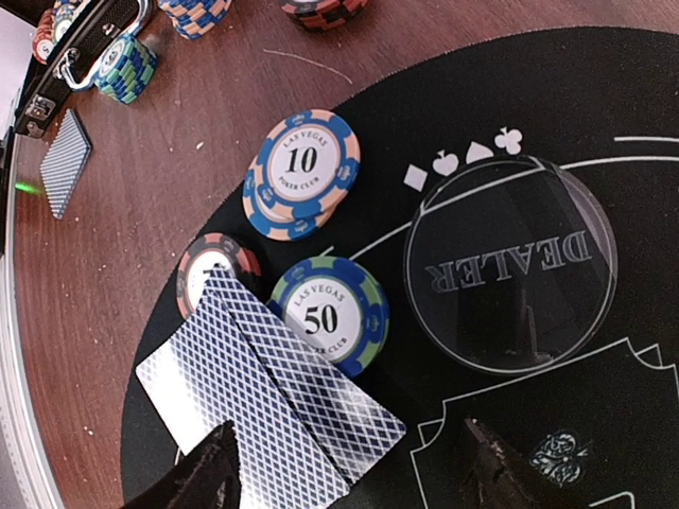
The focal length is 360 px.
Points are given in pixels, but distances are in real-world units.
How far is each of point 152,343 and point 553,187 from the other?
0.17 m

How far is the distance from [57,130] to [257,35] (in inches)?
9.39

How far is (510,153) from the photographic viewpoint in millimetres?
99

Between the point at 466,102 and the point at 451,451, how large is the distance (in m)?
0.11

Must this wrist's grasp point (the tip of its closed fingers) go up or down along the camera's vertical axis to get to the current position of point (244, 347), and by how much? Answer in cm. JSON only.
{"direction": "up", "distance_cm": 2.2}

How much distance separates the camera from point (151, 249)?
159mm

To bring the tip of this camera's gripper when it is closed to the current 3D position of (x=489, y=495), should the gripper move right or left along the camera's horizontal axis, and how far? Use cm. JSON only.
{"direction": "right", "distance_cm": 3.5}

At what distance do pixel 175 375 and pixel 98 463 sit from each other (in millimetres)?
129

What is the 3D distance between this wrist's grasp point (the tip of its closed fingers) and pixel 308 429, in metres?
0.02

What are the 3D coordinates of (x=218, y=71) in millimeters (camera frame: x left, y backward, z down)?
(64, -159, -91)

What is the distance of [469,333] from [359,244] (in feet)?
0.14

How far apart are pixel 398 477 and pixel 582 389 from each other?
0.206 ft

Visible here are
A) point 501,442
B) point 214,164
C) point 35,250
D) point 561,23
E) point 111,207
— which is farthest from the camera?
point 35,250

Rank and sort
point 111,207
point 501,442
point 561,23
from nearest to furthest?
point 501,442
point 561,23
point 111,207

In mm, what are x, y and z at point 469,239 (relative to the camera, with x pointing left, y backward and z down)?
(-35, -98, -4)

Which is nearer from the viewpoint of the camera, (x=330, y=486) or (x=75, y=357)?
(x=330, y=486)

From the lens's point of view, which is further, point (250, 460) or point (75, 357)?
point (75, 357)

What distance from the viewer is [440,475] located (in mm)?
94

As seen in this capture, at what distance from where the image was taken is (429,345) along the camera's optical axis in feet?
0.33

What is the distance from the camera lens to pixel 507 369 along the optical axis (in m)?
0.09

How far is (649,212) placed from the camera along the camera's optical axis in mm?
80

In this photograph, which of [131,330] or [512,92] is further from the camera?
[131,330]

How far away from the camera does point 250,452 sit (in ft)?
0.37

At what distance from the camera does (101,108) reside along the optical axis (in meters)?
0.21

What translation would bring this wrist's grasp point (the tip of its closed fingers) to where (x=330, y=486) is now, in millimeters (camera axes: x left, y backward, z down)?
(6, -10, 23)

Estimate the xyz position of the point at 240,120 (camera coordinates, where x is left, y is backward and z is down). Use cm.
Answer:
(4.6, -14.6, -5.7)

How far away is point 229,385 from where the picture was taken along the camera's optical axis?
4.70 inches
